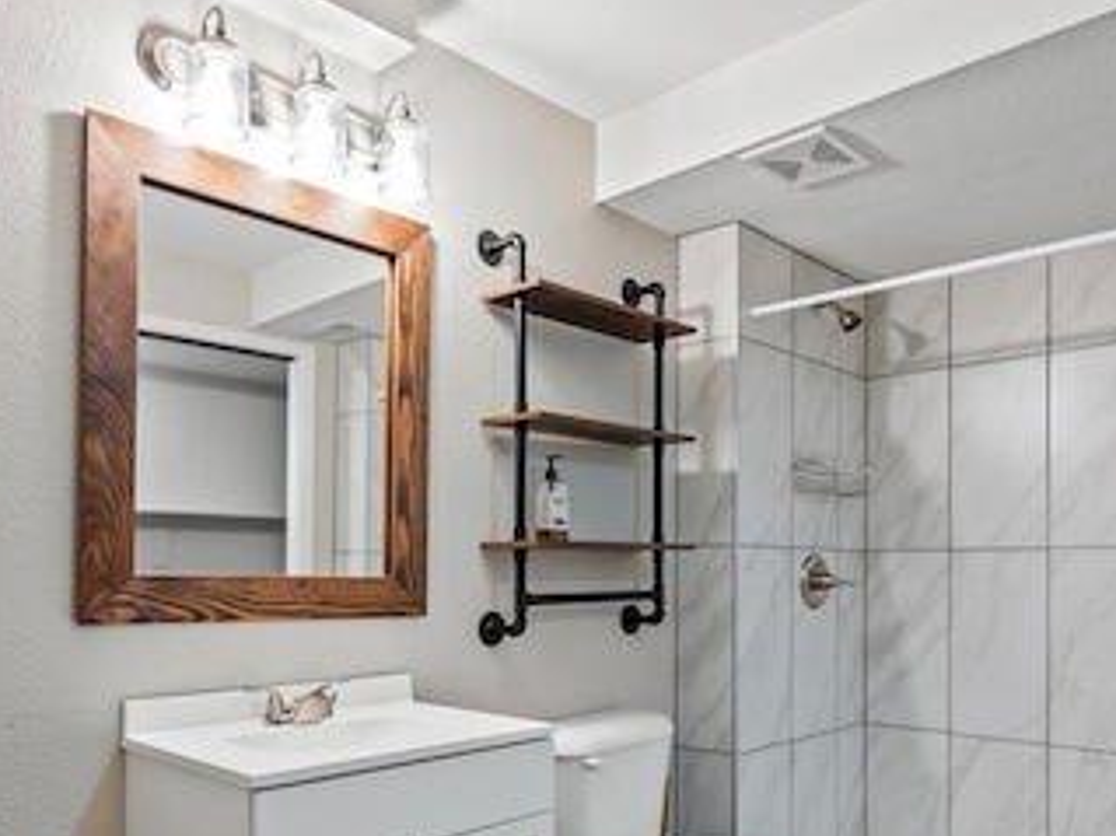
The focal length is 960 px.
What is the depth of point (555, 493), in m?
2.348
